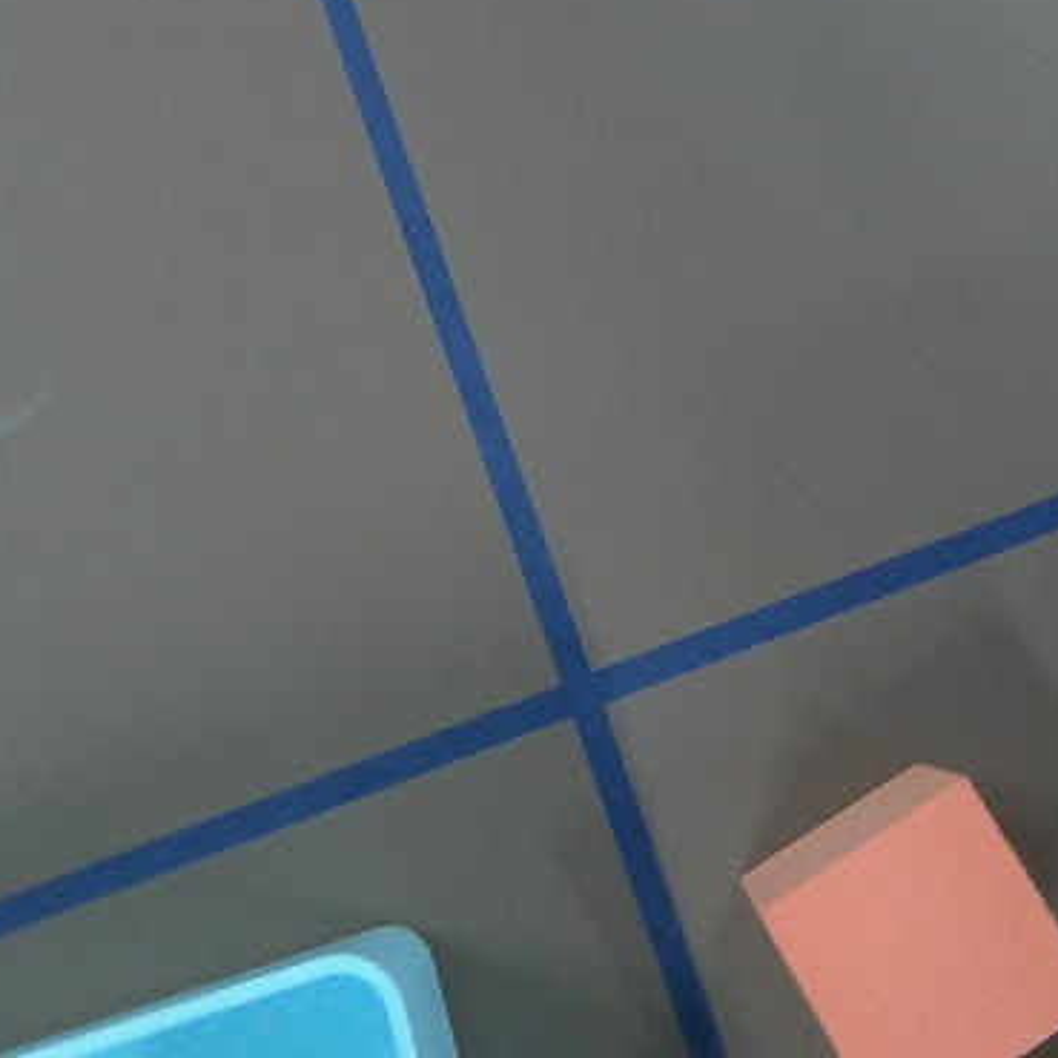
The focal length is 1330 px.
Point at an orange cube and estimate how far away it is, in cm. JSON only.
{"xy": [916, 930], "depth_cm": 34.0}
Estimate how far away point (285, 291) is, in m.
0.44
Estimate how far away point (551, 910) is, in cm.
39.8
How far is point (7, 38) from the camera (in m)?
0.46
